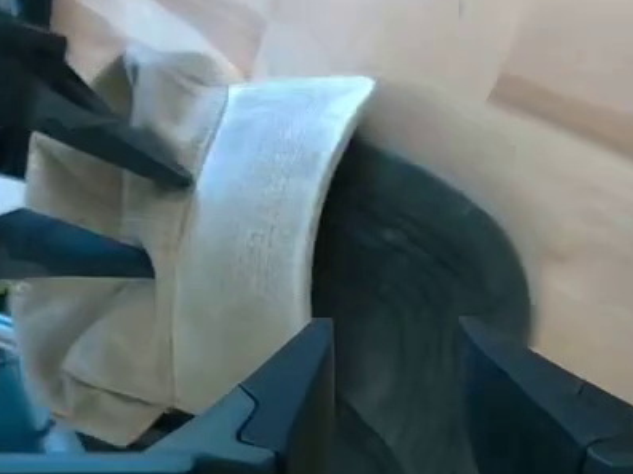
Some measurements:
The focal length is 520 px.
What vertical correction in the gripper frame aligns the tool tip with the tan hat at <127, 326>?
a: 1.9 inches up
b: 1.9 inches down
b
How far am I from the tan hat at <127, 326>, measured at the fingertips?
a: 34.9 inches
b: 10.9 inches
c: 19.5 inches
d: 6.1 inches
d
